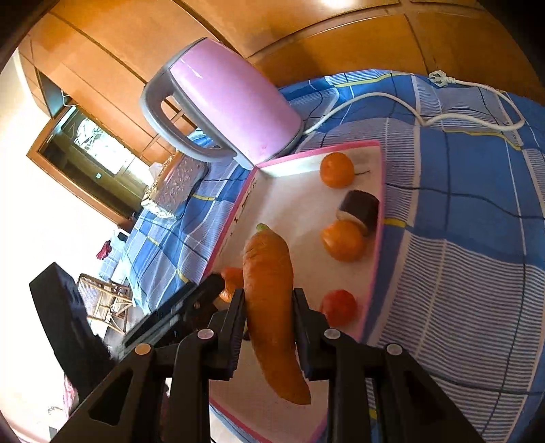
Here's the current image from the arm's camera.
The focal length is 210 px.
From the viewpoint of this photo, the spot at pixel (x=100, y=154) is 281.7 centimeters away.
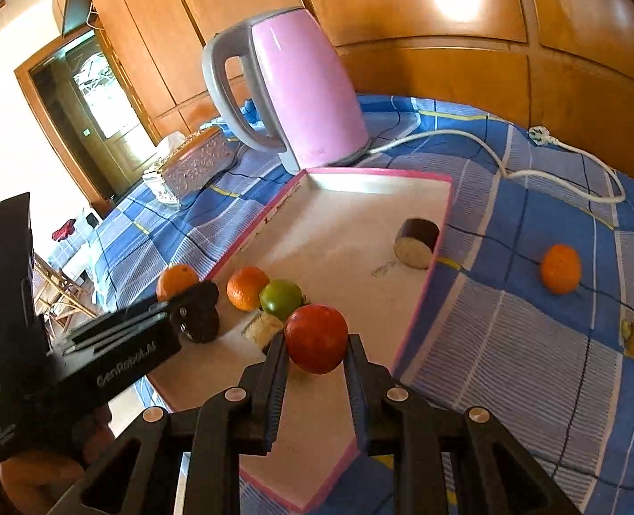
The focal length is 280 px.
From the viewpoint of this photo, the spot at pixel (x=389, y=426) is 6.5 centimeters away.
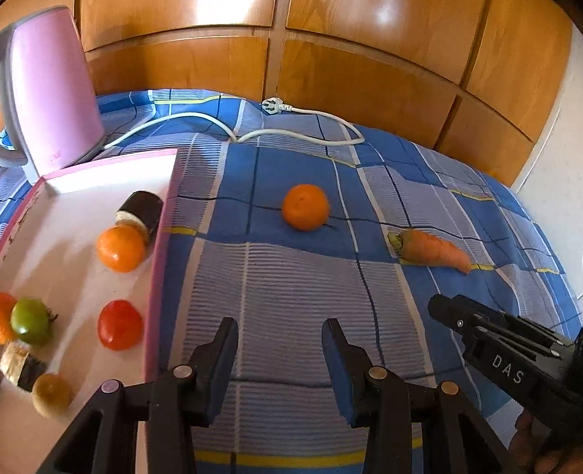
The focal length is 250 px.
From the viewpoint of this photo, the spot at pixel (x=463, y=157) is 49.2 centimeters away.
